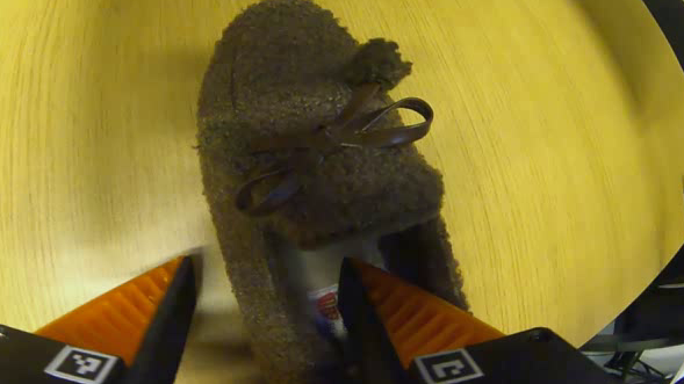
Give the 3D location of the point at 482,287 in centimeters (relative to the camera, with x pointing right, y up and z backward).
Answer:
(8.4, -6.6, -20.3)

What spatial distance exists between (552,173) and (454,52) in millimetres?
119

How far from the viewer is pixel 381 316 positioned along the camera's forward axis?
0.114m

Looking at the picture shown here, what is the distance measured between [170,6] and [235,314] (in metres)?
0.198

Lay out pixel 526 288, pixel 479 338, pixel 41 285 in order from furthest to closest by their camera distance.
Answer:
pixel 526 288 > pixel 41 285 > pixel 479 338

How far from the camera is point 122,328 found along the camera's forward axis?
9.2cm

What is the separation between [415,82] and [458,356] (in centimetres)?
17.8

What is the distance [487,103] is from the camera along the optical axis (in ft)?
0.750

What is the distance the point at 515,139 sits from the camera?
23.0 cm

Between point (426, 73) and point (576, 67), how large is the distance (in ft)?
0.595

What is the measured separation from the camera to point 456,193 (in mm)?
209

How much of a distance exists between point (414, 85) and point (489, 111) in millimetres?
58

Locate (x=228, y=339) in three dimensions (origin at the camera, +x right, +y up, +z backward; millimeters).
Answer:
(-49, -82, -158)

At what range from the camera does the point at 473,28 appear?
0.792 ft

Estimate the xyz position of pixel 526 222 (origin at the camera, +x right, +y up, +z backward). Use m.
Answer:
(0.120, -0.028, -0.221)

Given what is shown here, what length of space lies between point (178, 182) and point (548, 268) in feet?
0.775

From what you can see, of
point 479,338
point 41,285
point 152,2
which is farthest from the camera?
point 152,2

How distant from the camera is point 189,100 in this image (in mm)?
171

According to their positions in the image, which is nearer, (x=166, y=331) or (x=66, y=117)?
(x=166, y=331)

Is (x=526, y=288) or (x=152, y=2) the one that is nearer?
(x=152, y=2)

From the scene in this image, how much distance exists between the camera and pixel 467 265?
203 mm

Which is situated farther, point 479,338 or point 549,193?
point 549,193

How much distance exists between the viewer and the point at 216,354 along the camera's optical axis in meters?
0.155
